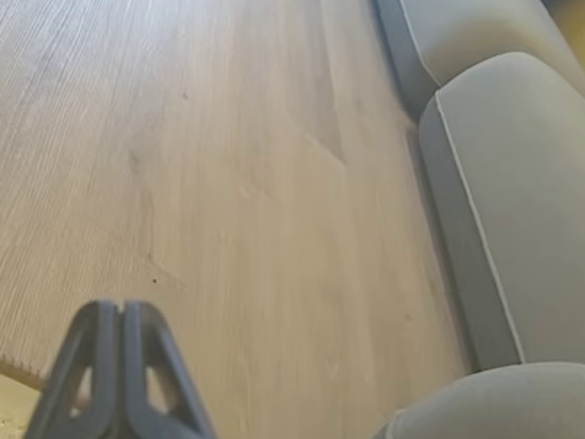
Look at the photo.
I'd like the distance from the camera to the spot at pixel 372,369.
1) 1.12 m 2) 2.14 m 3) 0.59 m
1
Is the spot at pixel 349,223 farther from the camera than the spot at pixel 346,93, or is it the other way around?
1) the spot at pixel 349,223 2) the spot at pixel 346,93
2
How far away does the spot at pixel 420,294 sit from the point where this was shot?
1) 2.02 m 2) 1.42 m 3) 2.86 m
2
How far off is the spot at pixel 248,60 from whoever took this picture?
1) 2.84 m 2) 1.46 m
2
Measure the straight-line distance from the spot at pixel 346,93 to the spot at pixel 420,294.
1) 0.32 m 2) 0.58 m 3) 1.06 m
2
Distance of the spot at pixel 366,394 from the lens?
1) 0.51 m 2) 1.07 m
2
